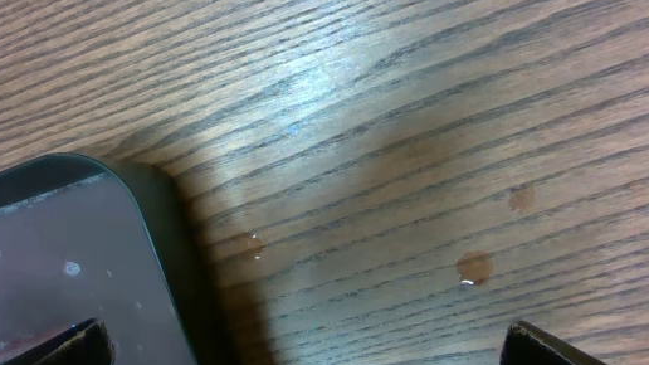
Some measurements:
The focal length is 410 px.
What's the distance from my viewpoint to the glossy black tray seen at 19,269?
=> Around 0.17 m
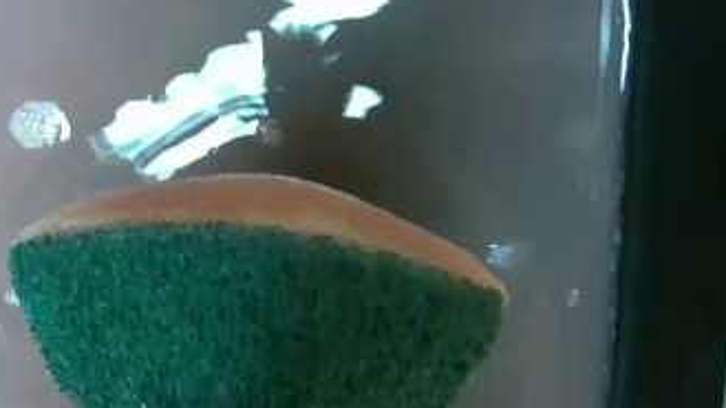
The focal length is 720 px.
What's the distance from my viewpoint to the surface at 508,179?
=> Around 0.18 m
